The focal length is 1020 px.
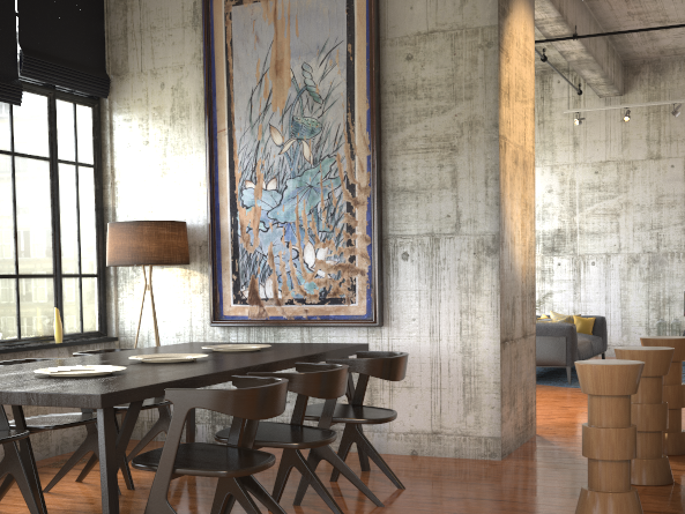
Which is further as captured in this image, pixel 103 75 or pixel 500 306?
pixel 103 75

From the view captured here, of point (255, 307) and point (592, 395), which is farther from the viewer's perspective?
point (255, 307)

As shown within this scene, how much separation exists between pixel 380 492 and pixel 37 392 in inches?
123

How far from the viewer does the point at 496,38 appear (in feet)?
27.9

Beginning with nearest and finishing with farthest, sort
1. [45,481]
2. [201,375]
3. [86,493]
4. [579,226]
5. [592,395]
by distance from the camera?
[201,375], [592,395], [86,493], [45,481], [579,226]

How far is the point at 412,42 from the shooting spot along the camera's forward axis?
875 centimetres

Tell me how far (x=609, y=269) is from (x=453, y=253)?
11163 millimetres

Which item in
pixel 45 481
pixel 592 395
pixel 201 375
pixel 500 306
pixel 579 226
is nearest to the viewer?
pixel 201 375

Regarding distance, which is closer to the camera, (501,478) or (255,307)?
(501,478)

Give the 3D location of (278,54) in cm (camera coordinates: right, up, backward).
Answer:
(-56, 176, -913)

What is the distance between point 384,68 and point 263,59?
1.10 meters

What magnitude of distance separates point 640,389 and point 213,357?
3066mm

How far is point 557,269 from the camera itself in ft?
63.6

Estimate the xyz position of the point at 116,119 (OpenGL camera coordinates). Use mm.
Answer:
(-2169, 1316, -9802)

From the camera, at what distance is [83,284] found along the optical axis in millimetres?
9457

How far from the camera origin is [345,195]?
8883 mm

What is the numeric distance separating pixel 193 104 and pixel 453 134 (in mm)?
2475

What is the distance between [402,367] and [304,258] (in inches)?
90.6

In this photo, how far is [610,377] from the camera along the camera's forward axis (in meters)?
6.25

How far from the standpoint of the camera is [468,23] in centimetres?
859

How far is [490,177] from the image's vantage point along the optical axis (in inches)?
335

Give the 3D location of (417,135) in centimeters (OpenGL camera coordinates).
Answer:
(62, 100, -873)

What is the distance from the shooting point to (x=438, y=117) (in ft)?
28.4
